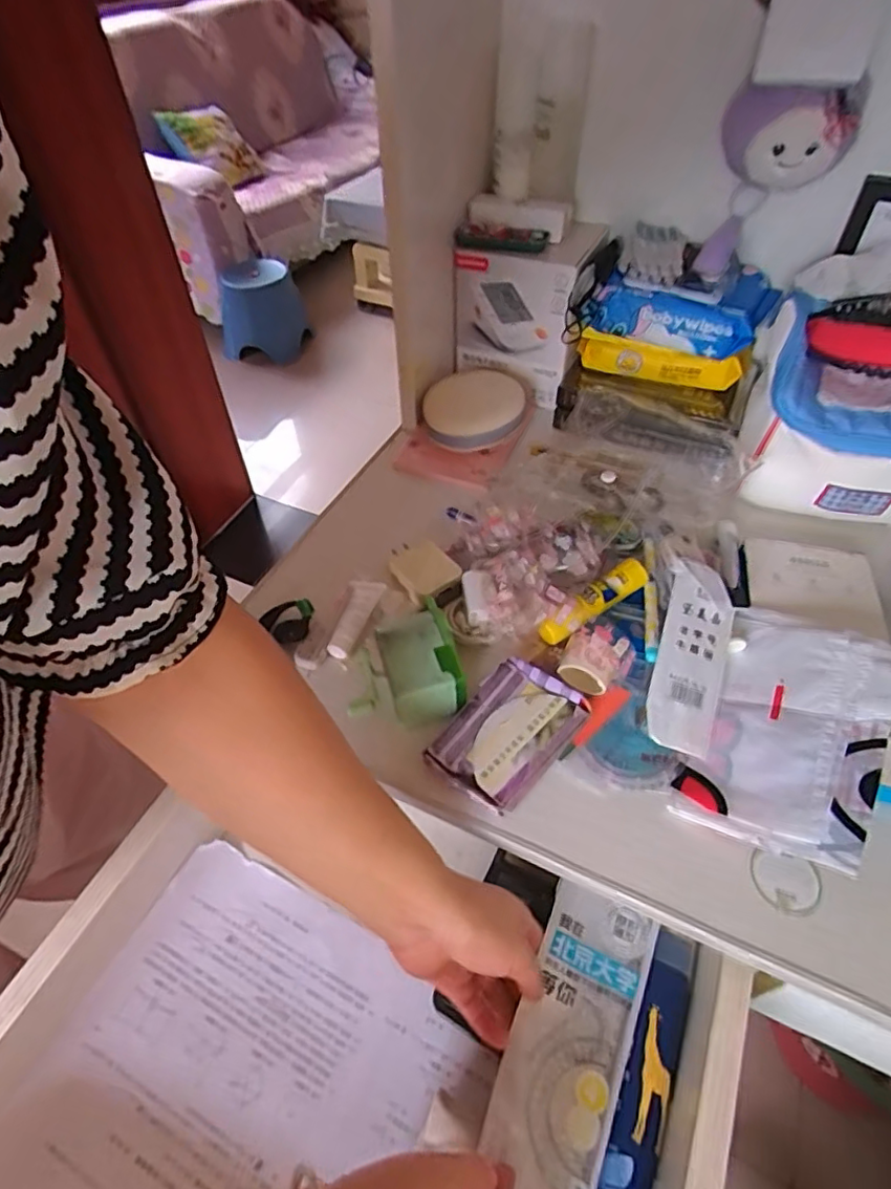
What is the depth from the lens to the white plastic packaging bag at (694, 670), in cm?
45.0
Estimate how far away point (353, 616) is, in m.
0.499
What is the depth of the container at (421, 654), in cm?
45.5
